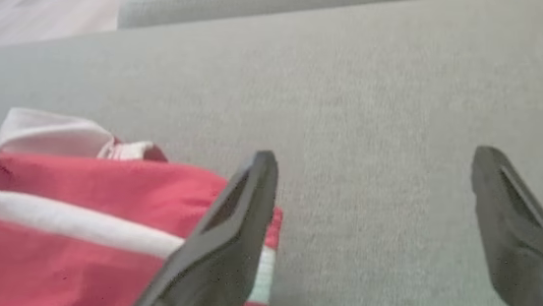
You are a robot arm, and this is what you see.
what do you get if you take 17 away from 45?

45 minus 17 is 28.

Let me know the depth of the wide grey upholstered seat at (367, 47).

Looking through the camera, the wide grey upholstered seat at (367, 47) is about 36.3 centimetres away.

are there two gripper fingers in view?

yes, there are two

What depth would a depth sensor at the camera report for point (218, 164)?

The estimated depth of point (218, 164) from the camera is 29.6 centimetres.

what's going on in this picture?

a gripper is held over a grey fabric surface with a red and white piece of cloth lying on the left.

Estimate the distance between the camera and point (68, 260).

The camera depth at point (68, 260) is 20.4 centimetres.

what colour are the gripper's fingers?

they're dark grey.

